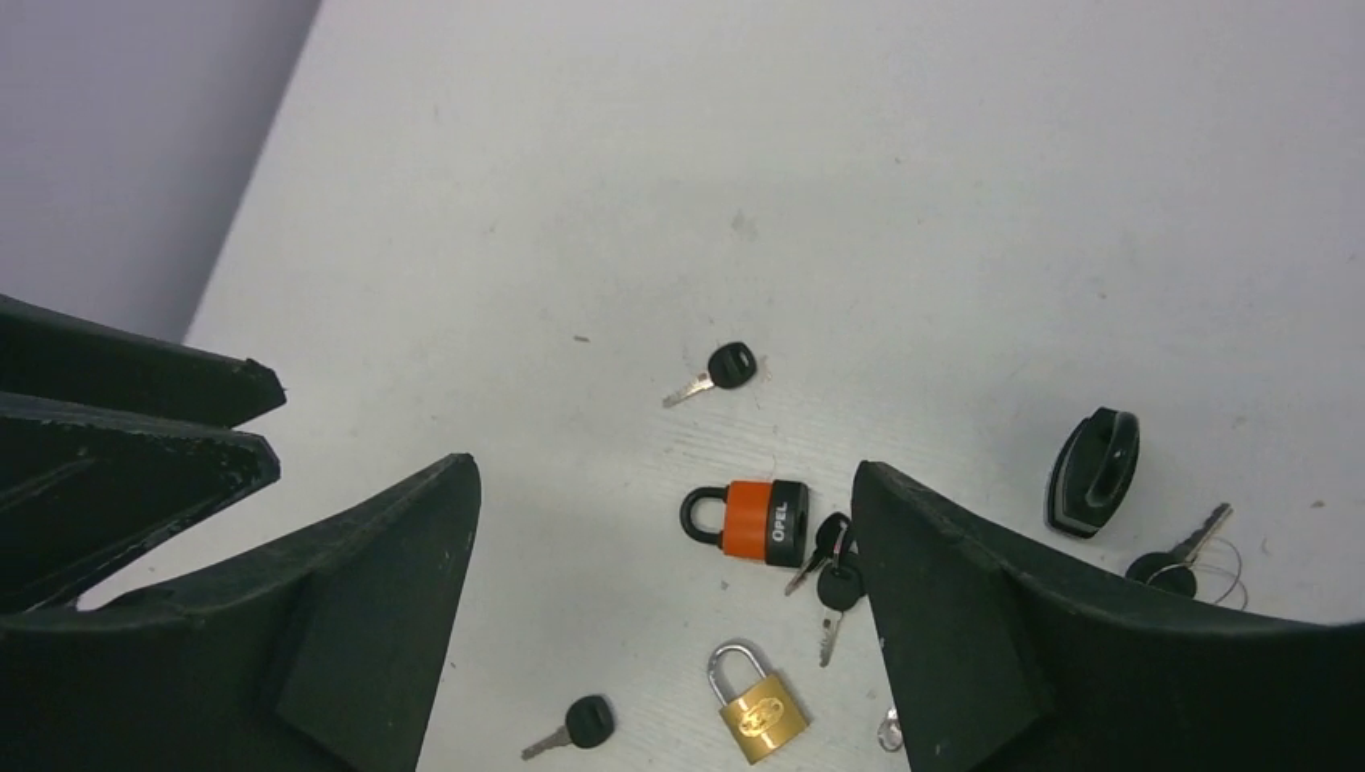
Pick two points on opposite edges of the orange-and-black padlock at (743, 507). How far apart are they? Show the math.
Physical size ≈ 4.0 cm
Edges: (740, 556), (746, 481)
Size in the image = √((746 − 740)² + (556 − 481)²) = 75 px
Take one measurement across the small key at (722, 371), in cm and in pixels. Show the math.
Physical size ≈ 5.9 cm
Edges: (671, 406), (752, 352)
Size in the image = √((752 − 671)² + (406 − 352)²) = 97 px
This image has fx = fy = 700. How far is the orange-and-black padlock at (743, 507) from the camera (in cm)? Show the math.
Depth = focal length × physical size ÷ size in the image = 700 × 4.0 ÷ 75 = 37.3 cm
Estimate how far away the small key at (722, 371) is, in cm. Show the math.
Depth = focal length × physical size ÷ size in the image = 700 × 5.9 ÷ 97 = 42.6 cm
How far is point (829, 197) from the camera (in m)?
0.431
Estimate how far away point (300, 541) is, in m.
0.096
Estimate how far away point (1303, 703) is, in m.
0.047
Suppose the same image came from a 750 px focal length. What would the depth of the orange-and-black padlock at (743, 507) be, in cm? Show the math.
Depth = focal length × physical size ÷ size in the image = 750 × 4.0 ÷ 75 = 40.0 cm
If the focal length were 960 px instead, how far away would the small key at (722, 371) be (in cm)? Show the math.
Depth = focal length × physical size ÷ size in the image = 960 × 5.9 ÷ 97 = 58.4 cm
